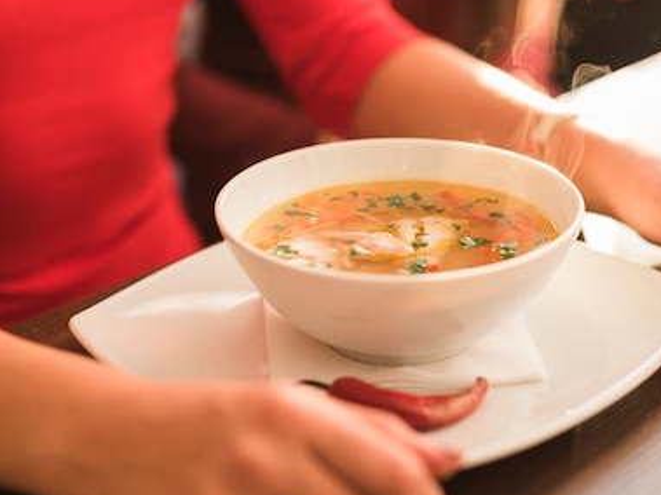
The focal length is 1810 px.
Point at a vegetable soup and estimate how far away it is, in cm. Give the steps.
Position in the image: (402, 227)
Endpoints: (245, 234), (555, 227)
Size in pixels = √((555 − 245)² + (234 − 227)²) = 310 px
Actual size ≈ 14.1 cm
Depth = focal length × actual size ÷ size in pixels = 1810 × 14.1 ÷ 310 = 82.3 cm
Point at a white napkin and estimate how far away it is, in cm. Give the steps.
Position in the image: (447, 373)
Endpoints: (269, 356), (545, 366)
Size in pixels = √((545 − 269)² + (366 − 356)²) = 276 px
Actual size ≈ 11.7 cm
Depth = focal length × actual size ÷ size in pixels = 1810 × 11.7 ÷ 276 = 76.7 cm
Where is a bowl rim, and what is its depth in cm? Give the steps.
Position in the image: (407, 279)
Endpoints: (215, 216), (585, 213)
Size in pixels = √((585 − 215)² + (216 − 213)²) = 370 px
Actual size ≈ 15.7 cm
Depth = focal length × actual size ÷ size in pixels = 1810 × 15.7 ÷ 370 = 76.8 cm
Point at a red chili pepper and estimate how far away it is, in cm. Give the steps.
Position in the image: (412, 403)
Endpoints: (304, 382), (477, 406)
Size in pixels = √((477 − 304)² + (406 − 382)²) = 175 px
Actual size ≈ 7.0 cm
Depth = focal length × actual size ÷ size in pixels = 1810 × 7.0 ÷ 175 = 72.4 cm
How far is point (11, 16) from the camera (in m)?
0.977
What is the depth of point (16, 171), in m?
1.030
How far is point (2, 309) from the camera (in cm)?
106.1
